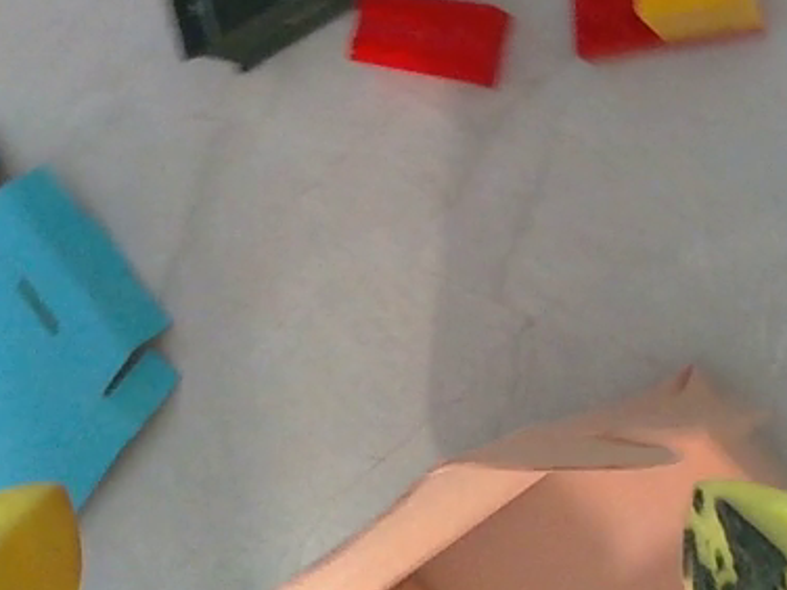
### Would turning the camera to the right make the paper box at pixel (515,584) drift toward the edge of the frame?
no

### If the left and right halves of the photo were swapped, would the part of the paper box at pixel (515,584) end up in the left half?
yes

